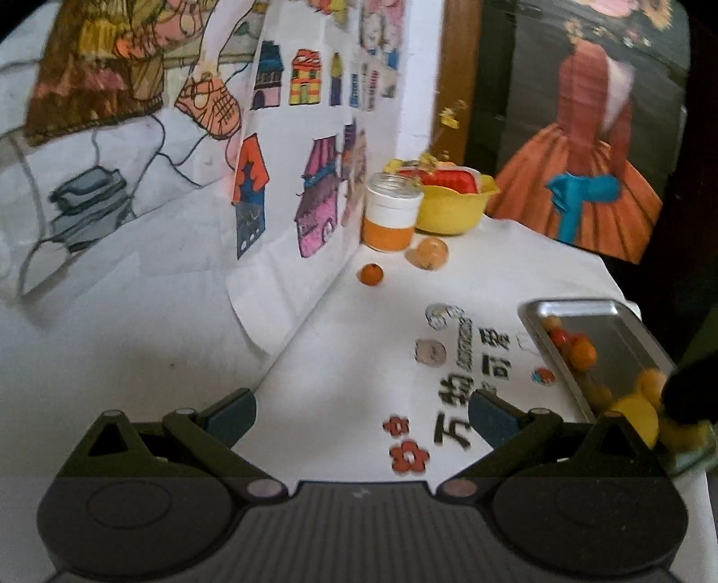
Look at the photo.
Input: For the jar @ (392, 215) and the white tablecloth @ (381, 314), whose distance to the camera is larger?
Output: the jar
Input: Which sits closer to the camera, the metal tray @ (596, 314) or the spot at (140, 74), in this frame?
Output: the spot at (140, 74)
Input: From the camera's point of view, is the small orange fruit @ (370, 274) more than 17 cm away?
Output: yes
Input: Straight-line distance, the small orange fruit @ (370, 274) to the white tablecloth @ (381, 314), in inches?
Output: 2.5 in
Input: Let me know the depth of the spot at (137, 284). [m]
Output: 0.130 m
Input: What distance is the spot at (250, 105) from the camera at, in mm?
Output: 164 mm
